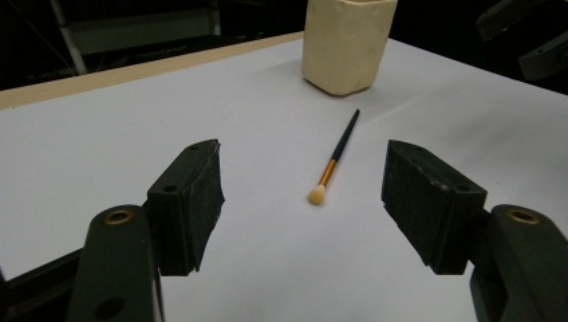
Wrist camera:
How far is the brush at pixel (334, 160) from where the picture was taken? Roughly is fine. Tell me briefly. I'd say 26 centimetres.
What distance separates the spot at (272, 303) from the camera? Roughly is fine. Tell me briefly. I'd say 17 centimetres.
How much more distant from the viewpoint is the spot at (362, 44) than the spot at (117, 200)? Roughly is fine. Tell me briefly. Around 10 centimetres, I think.
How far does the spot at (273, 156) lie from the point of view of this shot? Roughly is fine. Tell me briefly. I'd say 27 centimetres.
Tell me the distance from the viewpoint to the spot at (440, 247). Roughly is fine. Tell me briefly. It's 8 centimetres away.
